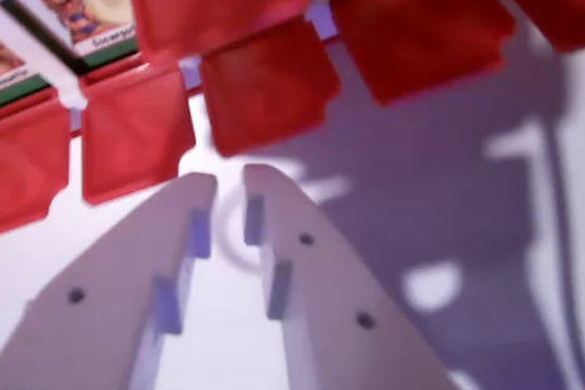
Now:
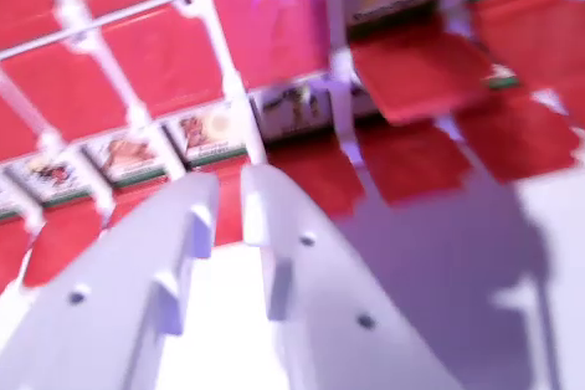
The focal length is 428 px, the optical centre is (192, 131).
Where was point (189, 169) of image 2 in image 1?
[86, 77]
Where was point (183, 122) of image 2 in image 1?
[48, 0]
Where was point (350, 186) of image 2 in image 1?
[321, 82]
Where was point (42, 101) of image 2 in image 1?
out of view
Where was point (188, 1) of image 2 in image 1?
out of view
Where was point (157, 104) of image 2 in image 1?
out of view
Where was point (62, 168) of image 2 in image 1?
out of view
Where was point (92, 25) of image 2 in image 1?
out of view
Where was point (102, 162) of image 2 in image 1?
out of view
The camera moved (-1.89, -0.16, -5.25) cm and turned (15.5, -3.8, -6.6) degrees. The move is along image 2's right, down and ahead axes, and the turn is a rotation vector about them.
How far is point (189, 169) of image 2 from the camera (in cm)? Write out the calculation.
In image 1: (86, 77)
Lens distortion: small
Corrected for the turn = (86, 77) rotated by (-15.5, 3.8, 6.6) degrees = (116, 183)
Shift in x = 116 - 189 = -73 px
Pixels from centre = 116 - 192 = -76 px
Depth = (focal length * move right - pixels from centre * move ahead) / shift = (428 * (-1.89) - (-76) * (-5.25)) / (-73) = (-808.92 - 399) / (-73) = -1207.92 / (-73) = 16.5 cm
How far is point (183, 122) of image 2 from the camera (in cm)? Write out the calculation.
In image 1: (48, 0)
Lens distortion: small
Corrected for the turn = (48, 0) rotated by (-15.5, 3.8, 6.6) degrees = (93, 108)
Shift in x = 93 - 183 = -90 px
Pixels from centre = 93 - 192 = -99 px
Depth = (focal length * move right - pixels from centre * move ahead) / shift = (428 * (-1.89) - (-99) * (-5.25)) / (-90) = (-808.92 - 519.75) / (-90) = -1328.67 / (-90) = 14.8 cm
